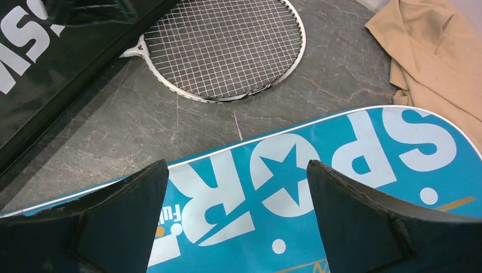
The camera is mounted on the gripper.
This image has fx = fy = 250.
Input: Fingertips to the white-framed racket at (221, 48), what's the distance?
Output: approximately 25.6 cm
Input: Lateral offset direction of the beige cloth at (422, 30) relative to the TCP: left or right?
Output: right
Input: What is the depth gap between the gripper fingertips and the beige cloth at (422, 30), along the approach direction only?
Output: approximately 26.8 cm
